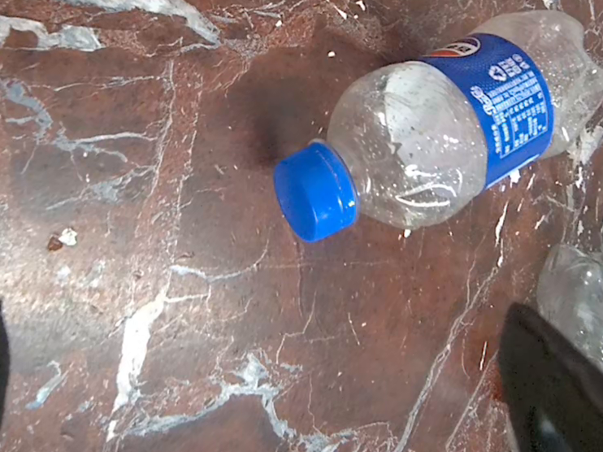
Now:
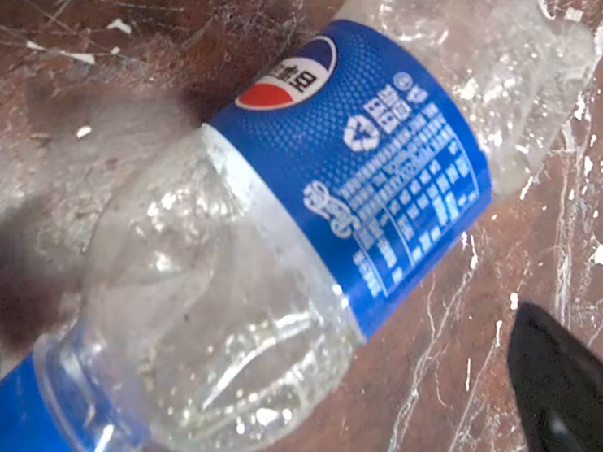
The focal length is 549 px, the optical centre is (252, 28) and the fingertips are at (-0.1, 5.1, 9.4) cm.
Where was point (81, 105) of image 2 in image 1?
[334, 39]
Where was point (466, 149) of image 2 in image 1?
[545, 99]
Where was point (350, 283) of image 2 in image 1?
[488, 139]
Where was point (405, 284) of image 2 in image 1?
[509, 158]
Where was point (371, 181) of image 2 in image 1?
[502, 94]
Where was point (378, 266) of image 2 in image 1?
[501, 137]
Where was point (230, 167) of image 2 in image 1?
[432, 72]
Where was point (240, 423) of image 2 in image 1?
[428, 191]
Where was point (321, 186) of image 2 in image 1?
[479, 88]
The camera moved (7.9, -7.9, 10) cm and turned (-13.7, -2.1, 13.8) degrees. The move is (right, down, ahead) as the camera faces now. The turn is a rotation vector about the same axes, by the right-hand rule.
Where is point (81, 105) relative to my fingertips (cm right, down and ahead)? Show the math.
Same point in image 1: (334, 39)
Lens distortion: small
With the camera's turn undone = (334, 39) rotated by (13.7, 2.1, -13.8) degrees = (341, -117)
Disparity in x = 341 − 81 = 260 px
Pixels from centre = 341 − 252 = 89 px
Depth = (focal length × move right − pixels from centre × move ahead) ÷ disparity = (549 × 7.9 − 89 × 10) ÷ 260 = (4337.1 − 890) ÷ 260 = 3447.1 ÷ 260 = 13.3 cm
Right of the camera ≈ -4.1 cm
Down from the camera ≈ 1.7 cm
Offset = (right, down, depth) − fingertips = (-4.1, 1.7, 13.3) − (-0.1, 5.1, 9.4) = (-4.0, -3.4, 3.9) cm
Would the fingertips close on that exact spot? no
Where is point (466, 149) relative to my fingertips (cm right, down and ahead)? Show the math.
Same point in image 1: (545, 99)
Lens distortion: small
With the camera's turn undone = (545, 99) rotated by (13.7, 2.1, -13.8) degrees = (568, -109)
Disparity in y = -109 − 149 = -258 px
Pixels from centre = -109 − 28 = -137 px
Depth = (focal length × move down − pixels from centre × move ahead) ÷ disparity = (549 × (-7.9) − (-137) × 10) ÷ (-258) = (-4337.1 − (-1370)) ÷ (-258) = -2967.1 ÷ (-258) = 11.5 cm
Right of the camera = (x − centre x) × depth ÷ focal length = (466 − 252) × 11.5 ÷ 549 = 4.5 cm
Down from the camera = (y − centre y) × depth ÷ focal length = (149 − 28) × 11.5 ÷ 549 = 2.5 cm
Offset = (right, down, depth) − fingertips = (4.5, 2.5, 11.5) − (-0.1, 5.1, 9.4) = (4.6, -2.6, 2.1) cm
Would the fingertips close on that exact spot? no
